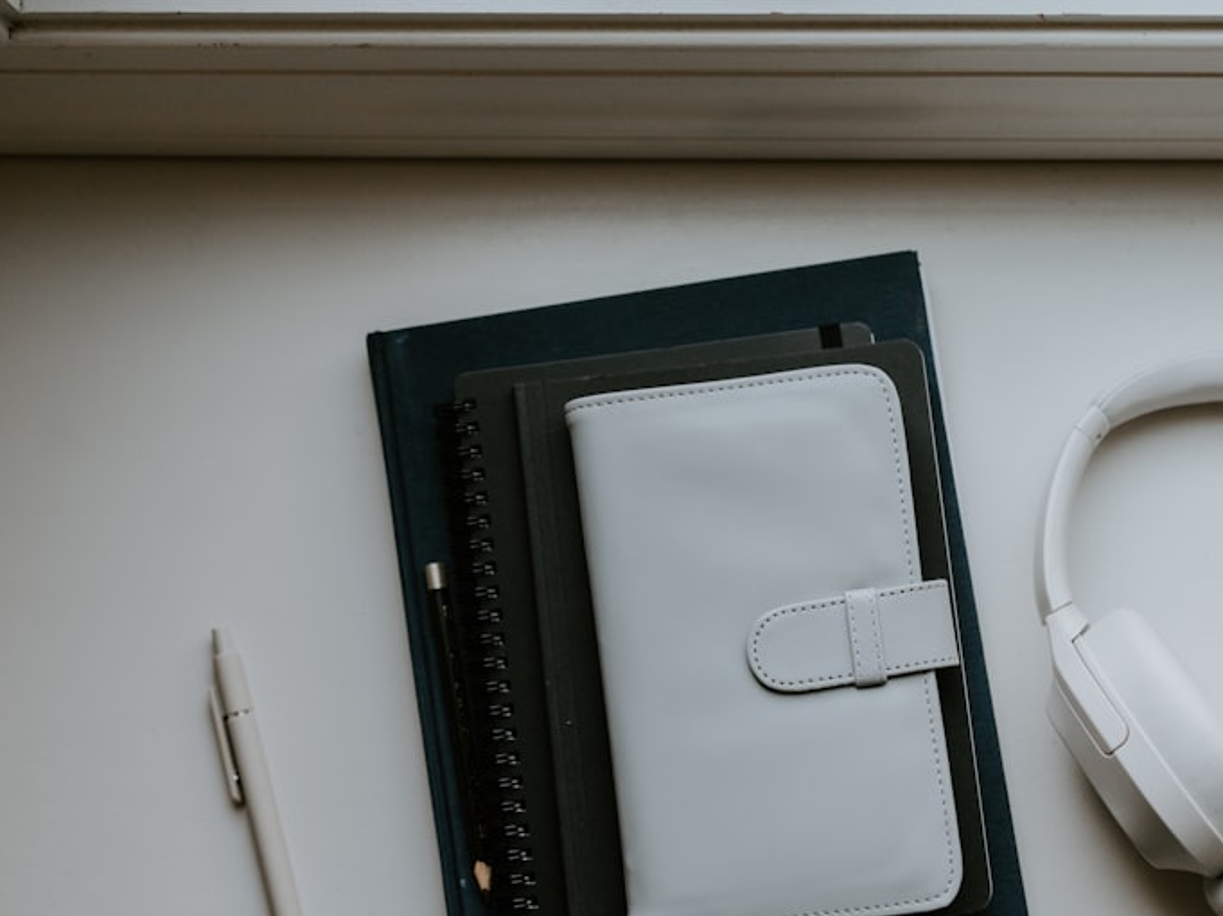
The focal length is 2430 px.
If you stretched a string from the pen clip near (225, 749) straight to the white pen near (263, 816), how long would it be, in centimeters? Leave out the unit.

2.8

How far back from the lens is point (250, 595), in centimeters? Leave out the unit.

87.6

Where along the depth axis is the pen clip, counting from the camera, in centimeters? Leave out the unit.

86.2

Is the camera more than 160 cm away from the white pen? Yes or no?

no

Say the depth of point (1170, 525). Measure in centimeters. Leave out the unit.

89.3

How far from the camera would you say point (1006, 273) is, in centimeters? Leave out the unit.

90.4

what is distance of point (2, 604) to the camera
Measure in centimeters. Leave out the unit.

87.1

